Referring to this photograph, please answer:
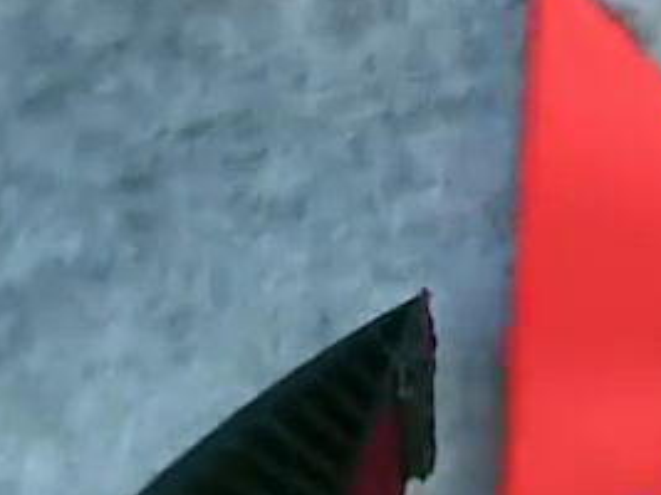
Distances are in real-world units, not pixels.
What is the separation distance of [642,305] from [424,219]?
0.026 metres

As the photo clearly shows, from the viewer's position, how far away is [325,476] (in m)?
0.104

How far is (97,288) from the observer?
0.134 metres

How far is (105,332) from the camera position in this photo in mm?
137

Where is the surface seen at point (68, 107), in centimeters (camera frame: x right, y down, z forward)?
(-2.8, -1.5, 12.5)

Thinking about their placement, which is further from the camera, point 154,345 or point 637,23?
point 154,345

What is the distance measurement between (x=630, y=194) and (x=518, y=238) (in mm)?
14

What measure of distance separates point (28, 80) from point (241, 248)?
2.9 centimetres

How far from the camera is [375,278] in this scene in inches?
5.06

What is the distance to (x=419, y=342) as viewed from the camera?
0.122 meters

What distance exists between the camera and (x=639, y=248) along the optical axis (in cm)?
11.6

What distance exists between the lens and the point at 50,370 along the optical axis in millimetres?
140

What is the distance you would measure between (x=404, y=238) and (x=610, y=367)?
27mm

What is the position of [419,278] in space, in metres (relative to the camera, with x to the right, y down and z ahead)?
(0.010, 0.004, 0.128)

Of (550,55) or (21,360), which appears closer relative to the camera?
(550,55)

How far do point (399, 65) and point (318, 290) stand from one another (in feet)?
0.095

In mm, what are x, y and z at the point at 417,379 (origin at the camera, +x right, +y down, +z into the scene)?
(9, 14, 119)

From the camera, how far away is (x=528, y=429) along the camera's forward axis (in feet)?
0.415

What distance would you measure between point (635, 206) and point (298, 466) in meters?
0.043

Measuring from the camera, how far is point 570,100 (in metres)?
0.111
